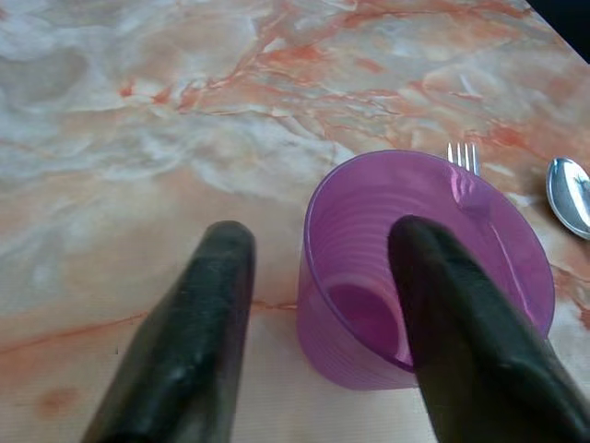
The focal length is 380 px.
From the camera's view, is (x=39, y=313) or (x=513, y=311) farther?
(x=39, y=313)

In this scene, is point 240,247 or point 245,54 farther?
point 245,54

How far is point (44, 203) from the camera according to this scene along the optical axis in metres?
0.19

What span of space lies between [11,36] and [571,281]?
0.41 metres

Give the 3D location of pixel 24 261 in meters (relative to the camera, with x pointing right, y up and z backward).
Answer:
(-0.127, -0.018, -0.172)

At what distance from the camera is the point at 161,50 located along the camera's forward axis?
28.9 cm

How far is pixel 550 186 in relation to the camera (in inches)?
10.02

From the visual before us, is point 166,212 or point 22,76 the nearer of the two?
point 166,212

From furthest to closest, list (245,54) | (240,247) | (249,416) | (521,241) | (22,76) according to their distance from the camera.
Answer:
(245,54), (22,76), (249,416), (521,241), (240,247)

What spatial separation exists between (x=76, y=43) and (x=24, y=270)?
0.19 meters

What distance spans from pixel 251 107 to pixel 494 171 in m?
0.18

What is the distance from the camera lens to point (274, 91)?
0.28 m

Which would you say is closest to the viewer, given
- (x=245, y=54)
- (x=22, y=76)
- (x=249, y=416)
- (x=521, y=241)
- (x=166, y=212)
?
(x=521, y=241)

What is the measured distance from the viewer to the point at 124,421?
0.06m

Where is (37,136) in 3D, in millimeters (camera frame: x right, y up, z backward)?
(-153, 51, -218)

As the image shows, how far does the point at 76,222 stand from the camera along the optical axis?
188mm

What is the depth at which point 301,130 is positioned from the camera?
259 mm

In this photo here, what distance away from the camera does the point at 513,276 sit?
123 mm

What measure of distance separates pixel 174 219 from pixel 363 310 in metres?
0.11

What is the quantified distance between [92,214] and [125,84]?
0.11 m

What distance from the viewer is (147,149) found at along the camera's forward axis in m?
0.23

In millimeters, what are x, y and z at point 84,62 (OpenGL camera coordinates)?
(-153, 115, -265)

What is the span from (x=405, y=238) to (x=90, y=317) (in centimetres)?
14.0
